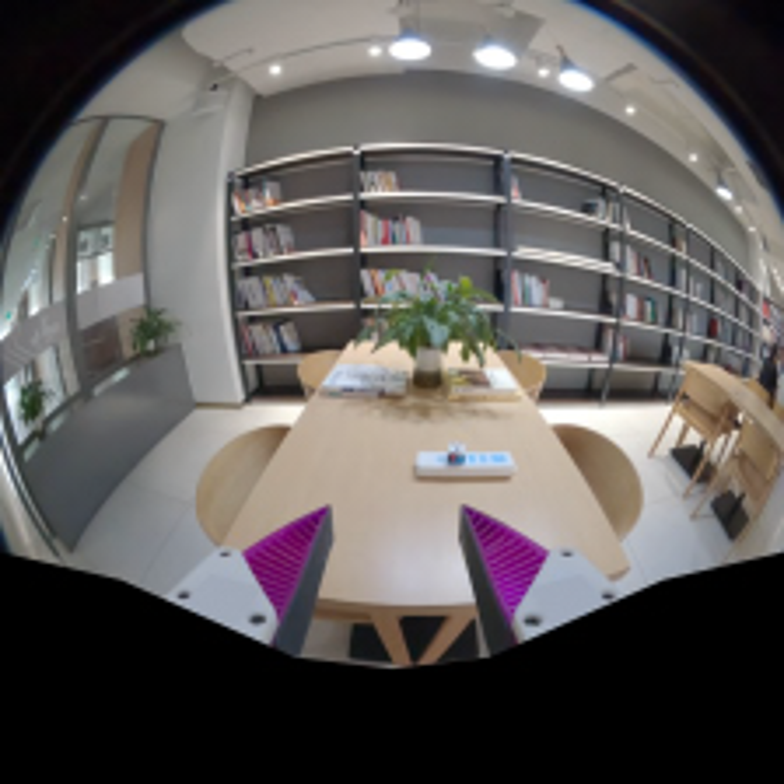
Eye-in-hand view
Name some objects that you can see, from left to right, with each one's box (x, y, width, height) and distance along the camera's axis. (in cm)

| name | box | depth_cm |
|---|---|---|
| green potted plant | [133, 308, 45, 49] | 190.9 |
| wooden chair | [196, 427, 94, 119] | 66.3 |
| black metal bookshelf | [228, 144, 535, 258] | 252.6 |
| wooden chair | [298, 350, 42, 49] | 128.8 |
| book | [322, 364, 88, 32] | 96.9 |
| green potted plant | [354, 270, 164, 118] | 86.1 |
| white power strip | [416, 452, 102, 28] | 58.4 |
| book | [444, 368, 78, 34] | 91.1 |
| wooden chair | [497, 350, 49, 49] | 126.9 |
| wooden chair | [553, 424, 91, 115] | 64.1 |

